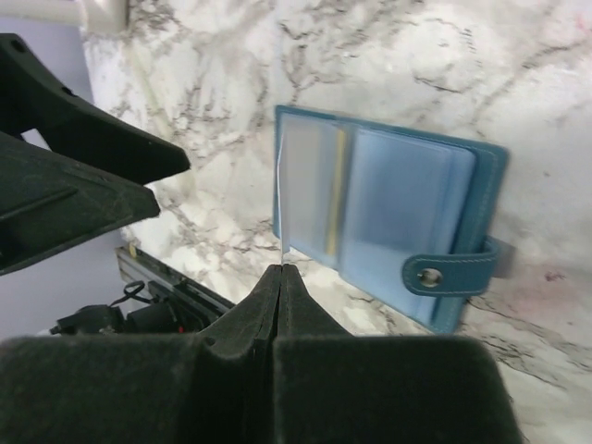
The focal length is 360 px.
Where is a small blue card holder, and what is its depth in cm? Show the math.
Location: (391, 203)
Edge pixels: (366, 291), (397, 127)
Size in pixels = √((397 - 366)² + (291 - 127)²) = 167 px
Real size ≈ 9.8 cm
Distance from the camera = focal length · real size / size in pixels = 360 · 9.8 / 167 = 21.1 cm
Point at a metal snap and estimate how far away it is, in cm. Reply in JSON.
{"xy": [430, 277], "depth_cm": 16.4}
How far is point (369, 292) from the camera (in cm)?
22.4
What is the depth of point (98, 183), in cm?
16.7
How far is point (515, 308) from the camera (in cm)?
17.0
